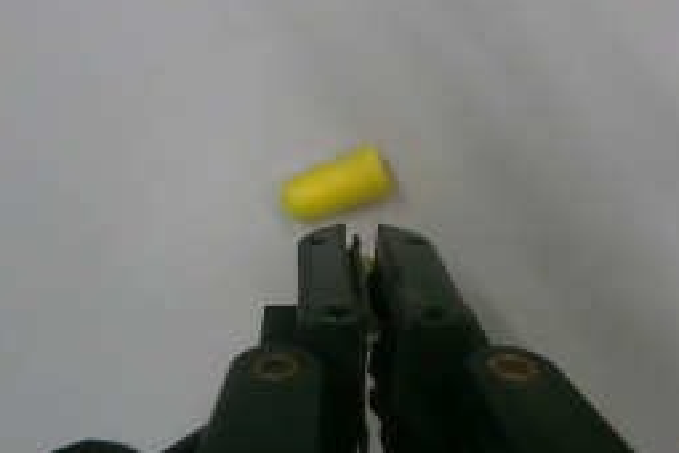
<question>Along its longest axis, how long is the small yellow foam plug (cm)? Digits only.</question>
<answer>2.5</answer>
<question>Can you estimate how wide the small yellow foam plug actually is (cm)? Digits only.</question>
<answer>1.1</answer>
